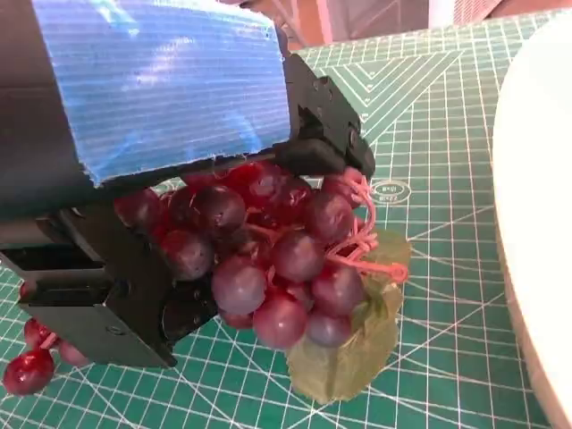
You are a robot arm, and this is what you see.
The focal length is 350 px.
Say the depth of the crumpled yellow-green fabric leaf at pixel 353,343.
about 5 in
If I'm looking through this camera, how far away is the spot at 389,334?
about 5 in
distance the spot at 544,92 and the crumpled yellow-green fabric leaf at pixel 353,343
about 4 in
